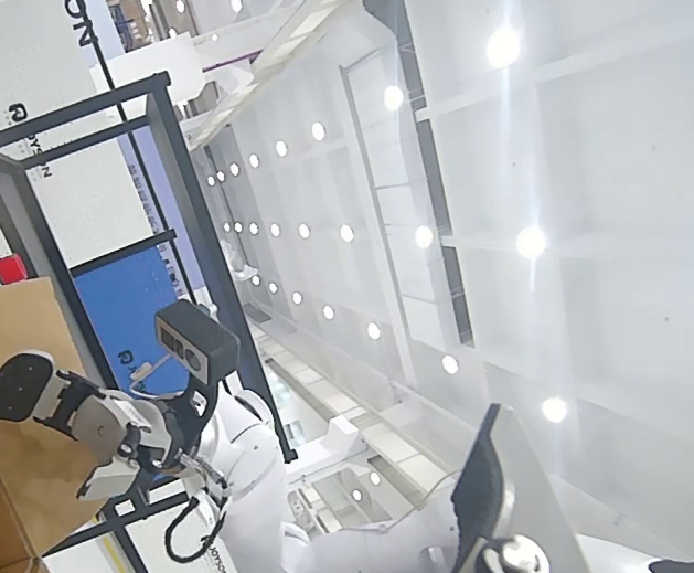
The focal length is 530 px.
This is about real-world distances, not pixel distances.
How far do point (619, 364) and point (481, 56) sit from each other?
330.4 cm

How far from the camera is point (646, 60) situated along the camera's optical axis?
4851 millimetres

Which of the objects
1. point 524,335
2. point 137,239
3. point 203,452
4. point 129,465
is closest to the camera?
point 129,465

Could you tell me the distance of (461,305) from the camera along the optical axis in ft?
22.596

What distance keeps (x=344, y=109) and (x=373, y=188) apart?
1.065m

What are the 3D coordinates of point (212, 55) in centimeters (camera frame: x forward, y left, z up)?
(733.0, 177.4, 303.9)

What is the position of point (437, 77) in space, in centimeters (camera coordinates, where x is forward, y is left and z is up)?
(661.1, -95.5, 226.8)

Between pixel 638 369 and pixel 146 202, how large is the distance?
4.596 metres

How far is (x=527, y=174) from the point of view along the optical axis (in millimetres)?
5940

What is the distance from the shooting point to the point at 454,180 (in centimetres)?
672.3

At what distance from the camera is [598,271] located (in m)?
5.520

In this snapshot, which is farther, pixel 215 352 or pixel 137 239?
pixel 137 239

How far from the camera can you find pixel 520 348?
20.740ft

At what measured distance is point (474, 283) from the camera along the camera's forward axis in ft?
21.863

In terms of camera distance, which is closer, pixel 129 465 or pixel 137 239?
pixel 129 465

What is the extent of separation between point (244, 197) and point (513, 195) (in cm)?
444.4

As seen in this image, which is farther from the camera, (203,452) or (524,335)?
(524,335)

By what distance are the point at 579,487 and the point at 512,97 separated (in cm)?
406.7

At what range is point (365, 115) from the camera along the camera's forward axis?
7472mm

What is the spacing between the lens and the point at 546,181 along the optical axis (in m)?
5.770

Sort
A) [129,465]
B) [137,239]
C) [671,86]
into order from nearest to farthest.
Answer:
1. [129,465]
2. [137,239]
3. [671,86]

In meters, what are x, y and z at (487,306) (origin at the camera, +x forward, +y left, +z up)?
(6.604, -1.591, -0.250)

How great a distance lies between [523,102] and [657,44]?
4.168 ft
